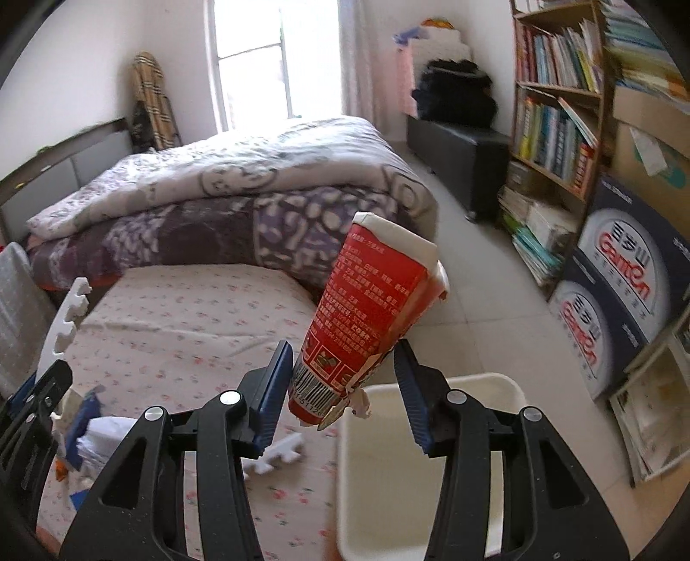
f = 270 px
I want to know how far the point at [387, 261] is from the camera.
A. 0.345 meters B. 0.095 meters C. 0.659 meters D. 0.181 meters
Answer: B
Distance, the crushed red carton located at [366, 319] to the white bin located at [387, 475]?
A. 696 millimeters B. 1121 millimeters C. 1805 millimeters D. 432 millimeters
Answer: D
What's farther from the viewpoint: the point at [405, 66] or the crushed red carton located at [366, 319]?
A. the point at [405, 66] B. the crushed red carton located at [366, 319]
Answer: A
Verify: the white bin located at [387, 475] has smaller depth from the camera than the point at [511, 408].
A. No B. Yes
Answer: A
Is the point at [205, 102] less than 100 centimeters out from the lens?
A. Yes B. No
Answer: B
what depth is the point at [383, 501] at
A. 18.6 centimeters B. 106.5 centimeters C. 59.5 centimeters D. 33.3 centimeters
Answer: D
